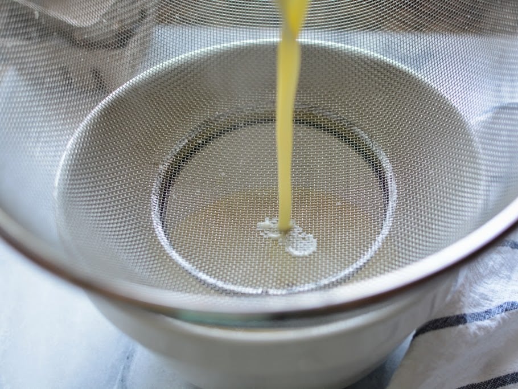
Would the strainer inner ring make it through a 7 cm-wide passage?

No

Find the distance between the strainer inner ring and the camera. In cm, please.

Estimated at 35.1 cm.

